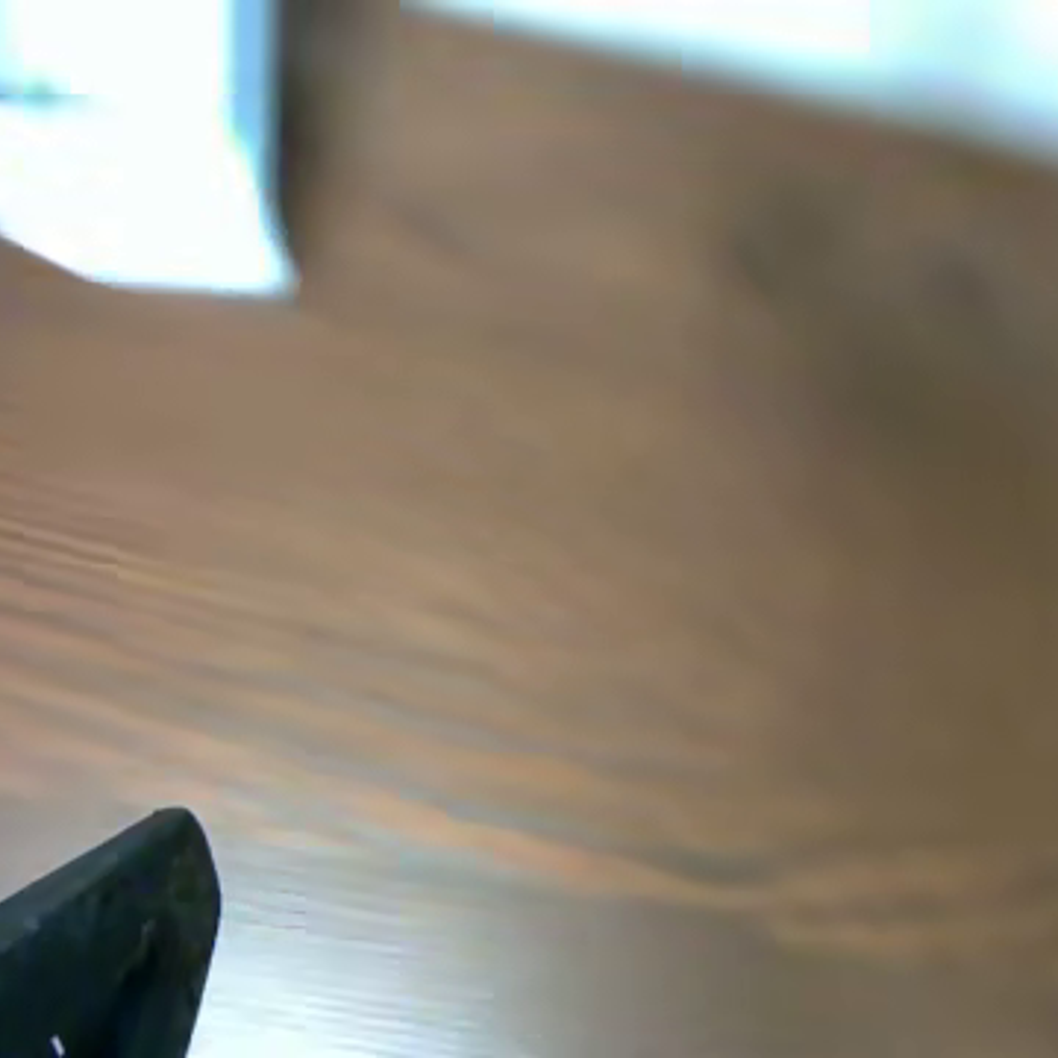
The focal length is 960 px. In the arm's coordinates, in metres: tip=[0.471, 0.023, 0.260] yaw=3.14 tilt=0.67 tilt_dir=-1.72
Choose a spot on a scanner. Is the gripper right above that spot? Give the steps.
Scanner: pixel (95, 130)
Spot straight below the gripper: (593, 787)
Offset right in the image ~ -0.172 m
Offset up in the image ~ 0.212 m
Image right, in the arm's axes = (cos(yaw), sin(yaw)) = (cos(3.14), sin(3.14)) = (-1.000, 0.002)
Image up, in the arm's axes = (-sin(yaw), cos(yaw)) = (-0.002, -1.000)
Move = offset right * image right + offset up * image up = -0.172 * (-1.000, 0.002) + 0.212 * (-0.002, -1.000) = (0.172, -0.212) m
New position = tip + move = (0.471, 0.023) + (0.172, -0.212) = (0.643, -0.189) m
Length of the move = sqrt(0.172**2 + (-0.212)**2) = 0.273 m
Lined up (within 0.02 m)? 0.273 >= 0.02, so no
